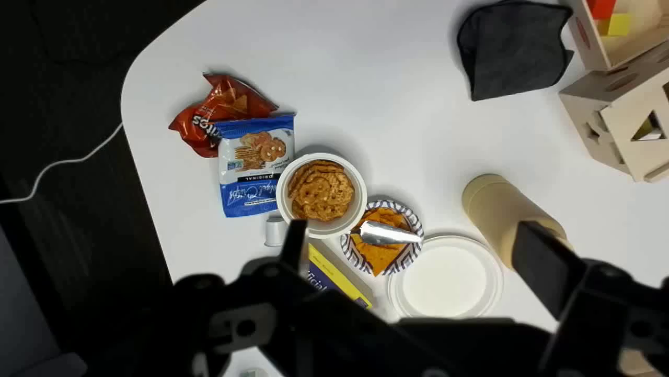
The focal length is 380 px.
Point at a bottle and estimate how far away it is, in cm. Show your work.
Pixel: (494, 209)
Endpoints: (486, 240), (535, 203)
Size in the image = sqrt((535 - 486)**2 + (240 - 203)**2) = 61 px
True size ~ 8.7 cm
Distance from the camera = focal length * true size / size in the image = 380 * 8.7 / 61 = 54.2 cm
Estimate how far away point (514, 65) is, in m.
0.586
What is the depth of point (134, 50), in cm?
138.1
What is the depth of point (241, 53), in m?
0.633
